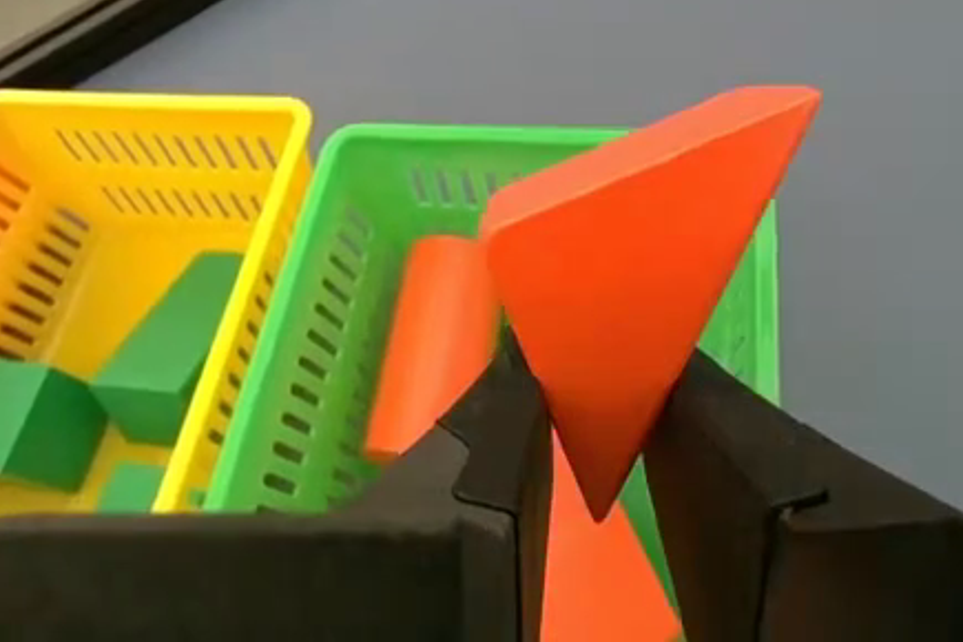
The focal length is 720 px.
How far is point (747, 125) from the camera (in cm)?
6.7
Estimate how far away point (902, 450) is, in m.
0.19
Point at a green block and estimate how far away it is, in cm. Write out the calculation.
Location: (14, 428)
Edge pixels: (3, 477), (23, 364)
Apparent size = sqrt((23 - 3)^2 + (477 - 364)^2) = 115 px
Actual size ≈ 3.2 cm
Depth = focal length * actual size / apparent size = 720 * 3.2 / 115 = 20.0 cm
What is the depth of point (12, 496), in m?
0.21
